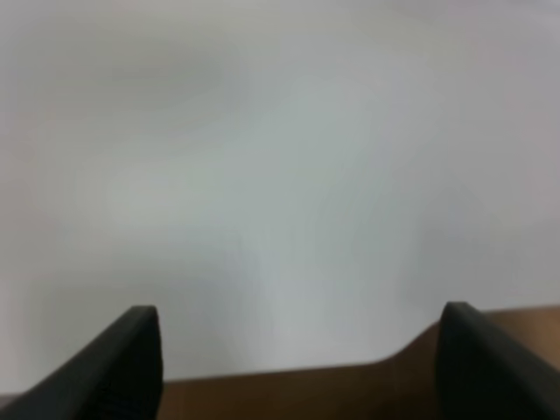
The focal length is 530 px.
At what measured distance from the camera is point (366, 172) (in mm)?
367

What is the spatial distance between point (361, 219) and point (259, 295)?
8.7 centimetres

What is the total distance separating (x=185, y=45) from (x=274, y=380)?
23.1 cm

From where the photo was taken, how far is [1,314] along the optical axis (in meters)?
0.344

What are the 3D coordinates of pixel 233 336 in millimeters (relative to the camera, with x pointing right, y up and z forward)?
(-33, -80, 345)

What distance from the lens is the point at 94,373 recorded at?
0.290 feet

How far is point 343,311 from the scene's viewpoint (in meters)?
0.355

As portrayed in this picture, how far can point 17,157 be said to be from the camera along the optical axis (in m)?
0.363

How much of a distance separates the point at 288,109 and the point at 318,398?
19.1cm

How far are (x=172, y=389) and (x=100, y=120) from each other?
185mm

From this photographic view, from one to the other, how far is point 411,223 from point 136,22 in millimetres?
235

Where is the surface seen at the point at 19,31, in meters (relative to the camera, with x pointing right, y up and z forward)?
(-0.182, 0.124, 0.367)

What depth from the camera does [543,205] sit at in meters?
0.368

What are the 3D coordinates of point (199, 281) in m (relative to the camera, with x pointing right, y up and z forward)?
(-0.057, -0.046, 0.358)

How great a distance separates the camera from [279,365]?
1.106ft

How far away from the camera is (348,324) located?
350 mm

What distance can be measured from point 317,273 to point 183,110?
0.145m

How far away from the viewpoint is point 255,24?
37.1cm
